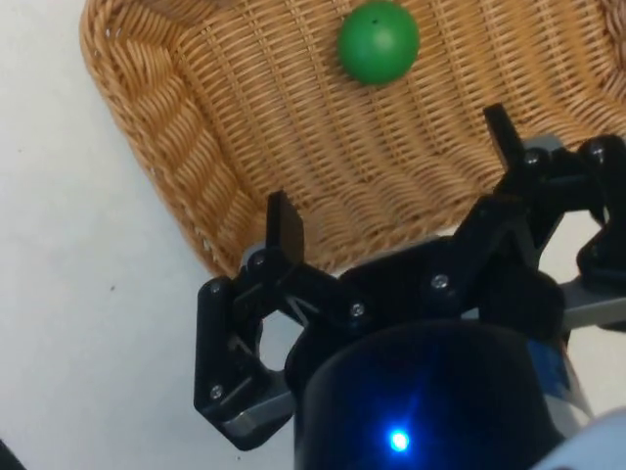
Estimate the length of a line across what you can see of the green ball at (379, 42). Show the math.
True size: about 4.6 cm
Edges: (336, 42), (418, 42)
Size in the image = 418 - 336 = 82 px
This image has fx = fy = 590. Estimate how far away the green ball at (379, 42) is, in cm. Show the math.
Depth = focal length * true size / size in the image = 590 * 4.6 / 82 = 33.1 cm
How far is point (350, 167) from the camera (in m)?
0.379
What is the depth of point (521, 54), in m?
0.346
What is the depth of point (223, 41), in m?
0.349
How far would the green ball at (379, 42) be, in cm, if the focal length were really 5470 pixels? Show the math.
Depth = focal length * true size / size in the image = 5470 * 4.6 / 82 = 306.9 cm
